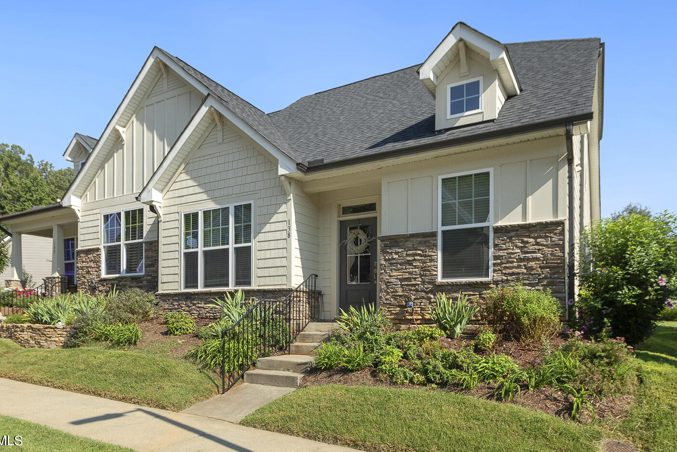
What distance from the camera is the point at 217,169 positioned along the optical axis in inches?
461

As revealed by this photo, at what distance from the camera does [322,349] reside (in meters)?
7.90

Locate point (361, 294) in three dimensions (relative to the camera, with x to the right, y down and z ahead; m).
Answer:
(0.51, 1.52, 10.85)

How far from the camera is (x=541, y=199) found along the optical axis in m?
8.13

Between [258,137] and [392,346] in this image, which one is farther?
[258,137]

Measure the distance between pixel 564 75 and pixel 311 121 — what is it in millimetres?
6603

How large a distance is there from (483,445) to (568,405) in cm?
126

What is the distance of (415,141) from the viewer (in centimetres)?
956

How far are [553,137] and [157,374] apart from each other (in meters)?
7.65

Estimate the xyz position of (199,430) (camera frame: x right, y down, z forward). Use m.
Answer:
(-1.76, 2.57, 6.20)

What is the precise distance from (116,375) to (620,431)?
741 centimetres

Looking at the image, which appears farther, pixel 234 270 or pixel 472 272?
pixel 234 270

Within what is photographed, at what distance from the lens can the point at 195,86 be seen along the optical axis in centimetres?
1263

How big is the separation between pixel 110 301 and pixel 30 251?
19325 millimetres

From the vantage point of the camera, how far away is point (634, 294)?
7.39 metres

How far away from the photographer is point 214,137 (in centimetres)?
1186

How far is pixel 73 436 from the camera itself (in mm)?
5740

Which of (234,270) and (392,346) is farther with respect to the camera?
(234,270)

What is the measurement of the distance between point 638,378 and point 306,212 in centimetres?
701

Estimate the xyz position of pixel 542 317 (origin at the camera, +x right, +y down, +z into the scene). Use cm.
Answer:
(304, 136, 722)

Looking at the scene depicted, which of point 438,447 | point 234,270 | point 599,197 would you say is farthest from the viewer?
point 599,197

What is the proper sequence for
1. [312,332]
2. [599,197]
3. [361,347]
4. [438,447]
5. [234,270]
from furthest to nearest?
1. [599,197]
2. [234,270]
3. [312,332]
4. [361,347]
5. [438,447]

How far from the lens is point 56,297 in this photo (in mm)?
12908
